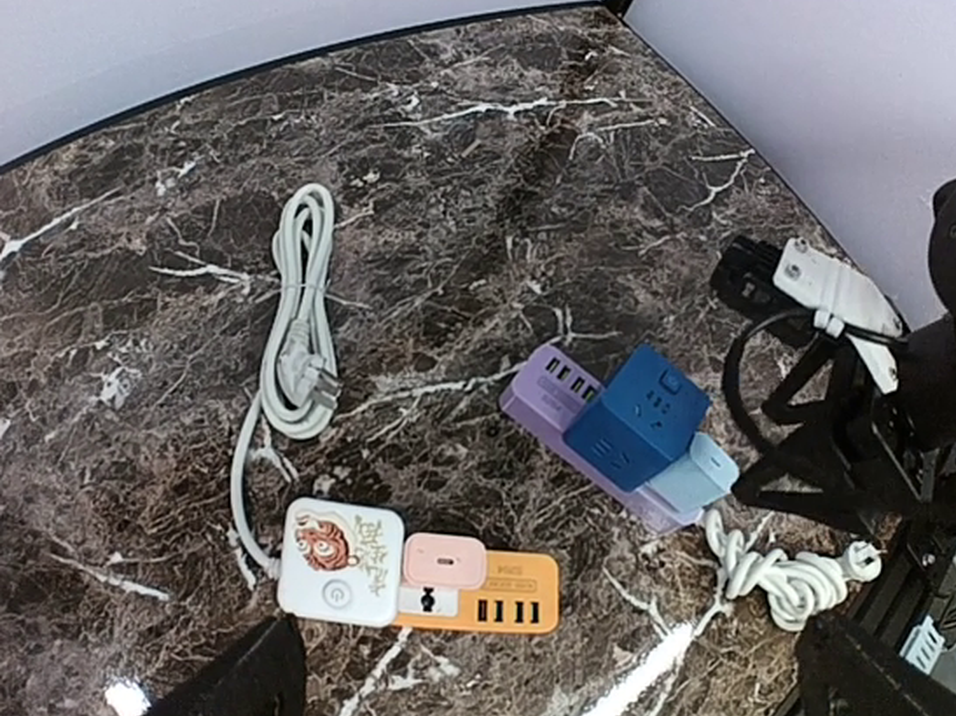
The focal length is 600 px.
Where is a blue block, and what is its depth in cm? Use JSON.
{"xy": [642, 419], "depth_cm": 34.0}
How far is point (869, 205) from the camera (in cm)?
66.8
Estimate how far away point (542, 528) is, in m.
0.39
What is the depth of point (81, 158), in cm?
38.3
